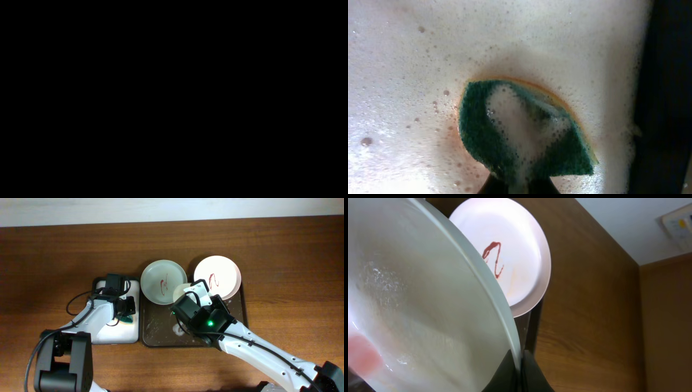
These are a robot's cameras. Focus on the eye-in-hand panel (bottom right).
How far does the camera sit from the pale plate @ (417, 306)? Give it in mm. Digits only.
127
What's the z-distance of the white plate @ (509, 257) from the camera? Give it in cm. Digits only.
29.5
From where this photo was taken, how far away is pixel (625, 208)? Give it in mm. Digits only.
517
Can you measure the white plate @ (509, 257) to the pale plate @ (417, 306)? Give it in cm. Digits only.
19.2
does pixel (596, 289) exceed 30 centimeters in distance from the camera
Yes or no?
Yes
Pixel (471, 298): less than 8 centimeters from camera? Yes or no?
No
